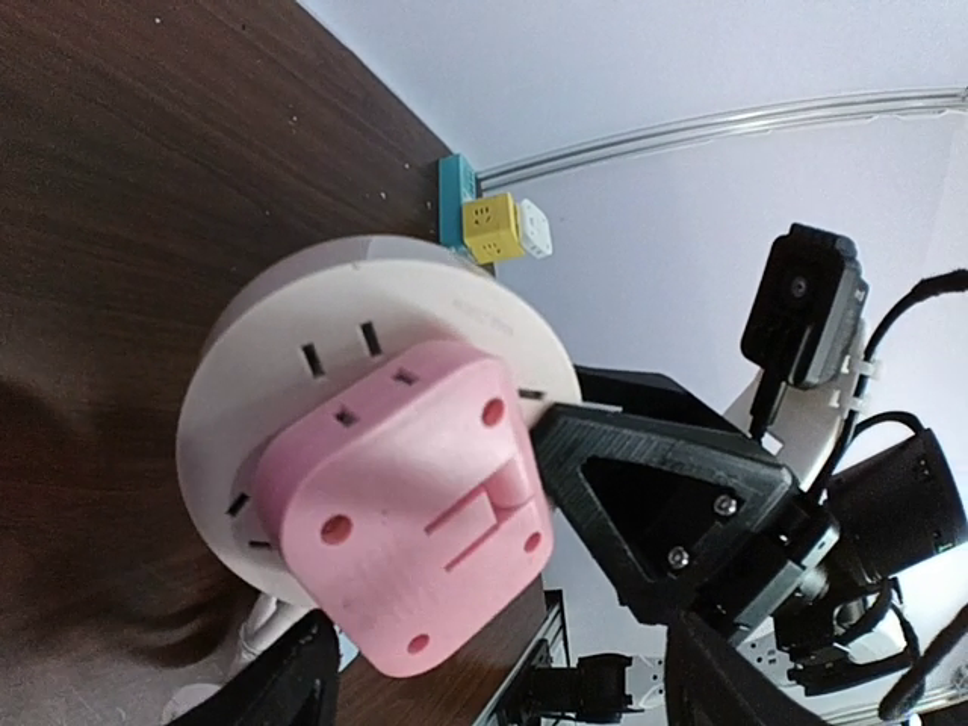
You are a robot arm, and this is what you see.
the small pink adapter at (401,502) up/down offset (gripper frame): 3.0 cm up
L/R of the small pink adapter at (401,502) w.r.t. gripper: left
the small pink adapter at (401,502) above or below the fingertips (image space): above
